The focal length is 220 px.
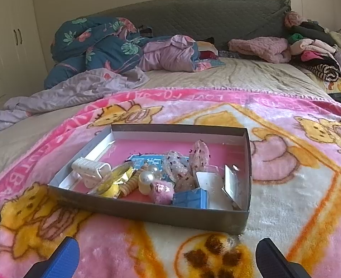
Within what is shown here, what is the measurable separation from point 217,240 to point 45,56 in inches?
124.54

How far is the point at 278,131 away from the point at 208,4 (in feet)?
5.844

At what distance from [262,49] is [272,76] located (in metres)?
0.509

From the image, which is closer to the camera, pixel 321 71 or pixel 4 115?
pixel 4 115

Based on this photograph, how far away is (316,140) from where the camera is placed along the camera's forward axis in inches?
16.78

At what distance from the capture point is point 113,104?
2.276 ft

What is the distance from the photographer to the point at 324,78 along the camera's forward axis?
48.26 inches

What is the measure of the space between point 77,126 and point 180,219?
0.503m

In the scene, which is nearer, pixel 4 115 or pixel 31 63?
pixel 4 115

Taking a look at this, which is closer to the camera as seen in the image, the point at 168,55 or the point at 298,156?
the point at 298,156

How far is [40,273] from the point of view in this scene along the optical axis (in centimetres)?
6.7

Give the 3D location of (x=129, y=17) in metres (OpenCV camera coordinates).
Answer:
(-0.394, -1.250, 1.962)

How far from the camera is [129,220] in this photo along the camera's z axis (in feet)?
0.924

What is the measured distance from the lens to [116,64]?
126.8 cm

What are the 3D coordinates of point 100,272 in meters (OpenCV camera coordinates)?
(-0.083, 0.151, 0.211)

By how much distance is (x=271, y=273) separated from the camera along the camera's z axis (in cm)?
8.1

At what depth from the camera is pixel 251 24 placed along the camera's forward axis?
1702 millimetres

